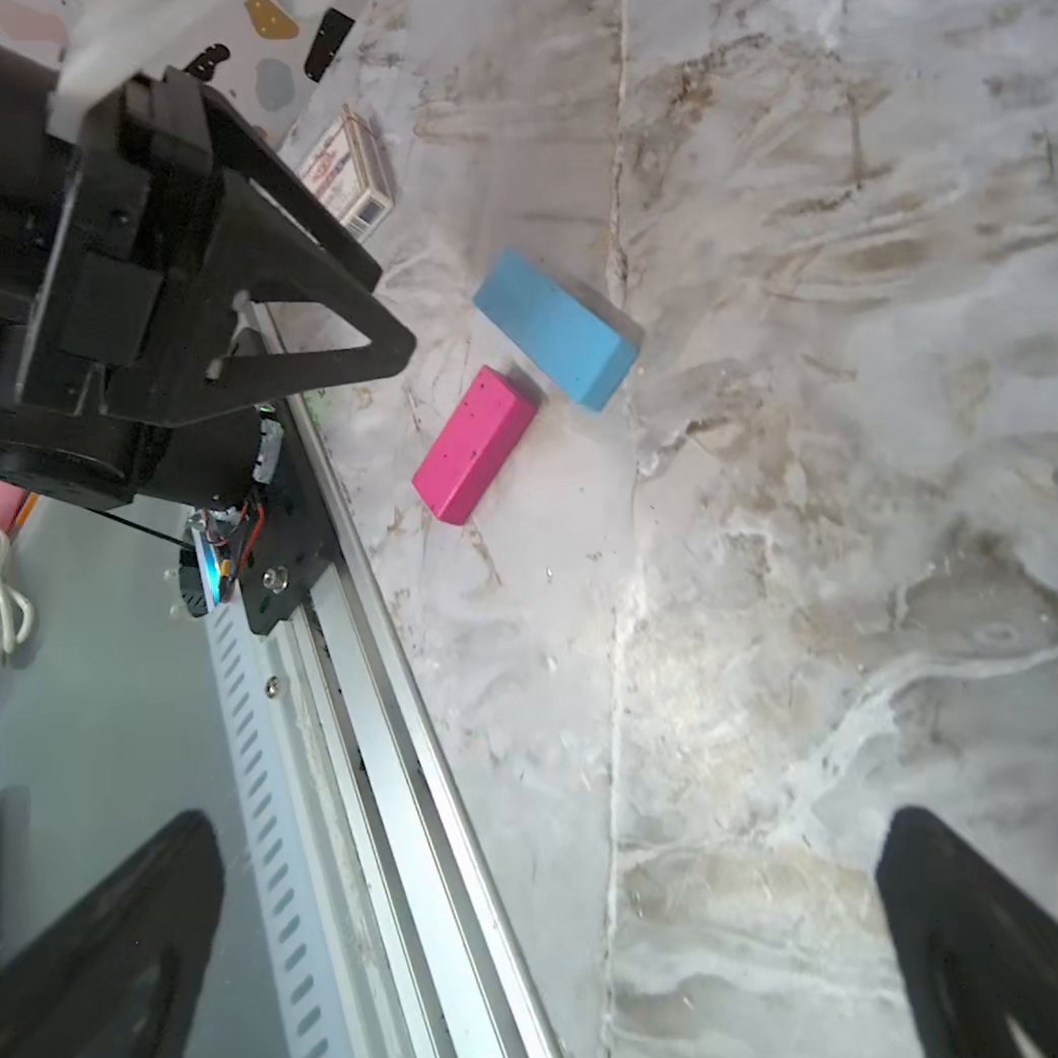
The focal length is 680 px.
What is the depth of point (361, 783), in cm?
30.1
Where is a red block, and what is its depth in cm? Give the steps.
Pixel: (490, 420)
Edge pixels: (431, 510), (512, 385)
Size in the image = √((512 − 431)² + (510 − 385)²) = 149 px
Actual size ≈ 6.0 cm
Distance from the camera = focal length × actual size ÷ size in the image = 680 × 6.0 ÷ 149 = 27.4 cm
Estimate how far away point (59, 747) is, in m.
0.493
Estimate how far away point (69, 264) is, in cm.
15.3
